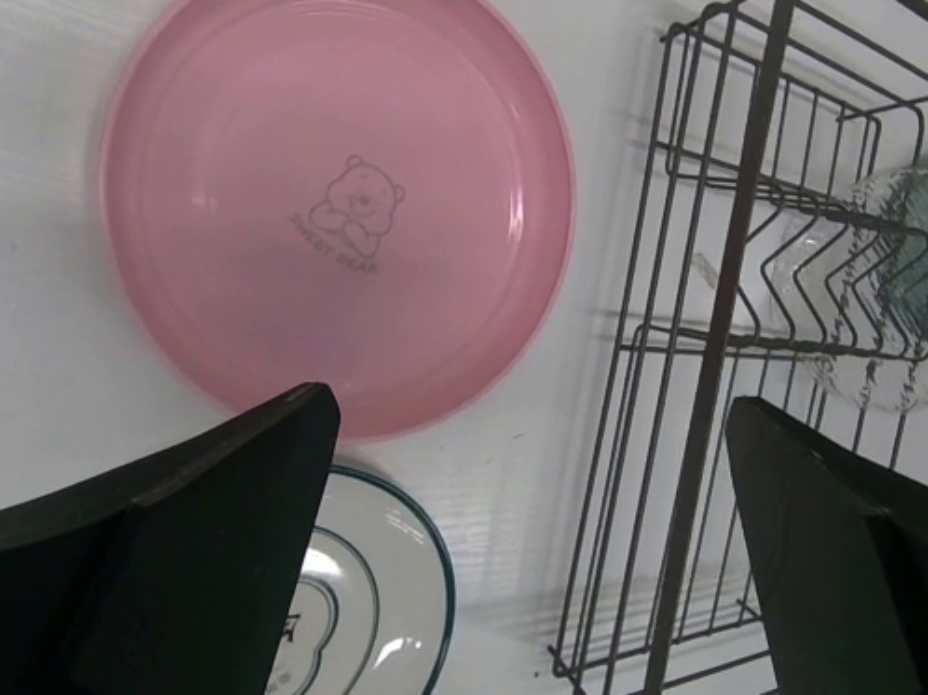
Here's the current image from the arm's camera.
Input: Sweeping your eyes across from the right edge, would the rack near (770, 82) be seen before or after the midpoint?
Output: before
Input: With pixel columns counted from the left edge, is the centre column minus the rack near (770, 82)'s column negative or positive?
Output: negative
